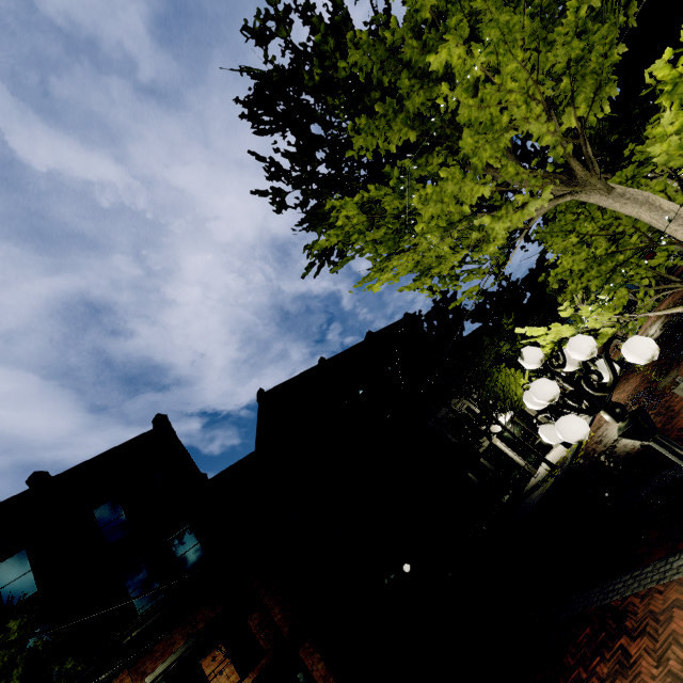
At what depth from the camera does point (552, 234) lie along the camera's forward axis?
5.54m

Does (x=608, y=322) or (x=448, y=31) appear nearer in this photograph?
(x=448, y=31)

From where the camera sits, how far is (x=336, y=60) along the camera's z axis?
4.79m

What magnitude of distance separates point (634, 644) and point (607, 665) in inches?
23.4

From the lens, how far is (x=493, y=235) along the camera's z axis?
4.13 m

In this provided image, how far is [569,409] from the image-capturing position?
123 inches

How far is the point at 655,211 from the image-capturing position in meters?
3.78

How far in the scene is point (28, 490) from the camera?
14070mm

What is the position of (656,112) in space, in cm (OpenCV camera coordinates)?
(981, -712, 1062)

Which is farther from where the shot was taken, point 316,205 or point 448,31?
point 316,205

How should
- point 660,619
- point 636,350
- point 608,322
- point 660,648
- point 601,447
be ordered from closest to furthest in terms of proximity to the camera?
point 636,350
point 608,322
point 660,648
point 660,619
point 601,447

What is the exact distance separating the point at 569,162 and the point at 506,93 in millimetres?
1269

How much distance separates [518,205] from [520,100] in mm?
1118

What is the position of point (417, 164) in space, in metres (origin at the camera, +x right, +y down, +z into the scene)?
(1.03, -2.38, 4.60)

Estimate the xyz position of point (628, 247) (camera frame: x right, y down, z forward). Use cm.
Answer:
(378, -125, 451)

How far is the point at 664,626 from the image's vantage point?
5.23 meters

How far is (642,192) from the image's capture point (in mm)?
3863

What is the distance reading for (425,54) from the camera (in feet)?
13.1

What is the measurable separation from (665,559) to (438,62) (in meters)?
8.92

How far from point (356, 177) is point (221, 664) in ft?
52.7

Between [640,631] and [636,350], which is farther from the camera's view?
[640,631]

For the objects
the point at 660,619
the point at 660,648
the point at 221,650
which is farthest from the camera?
the point at 221,650

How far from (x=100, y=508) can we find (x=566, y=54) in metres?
19.8
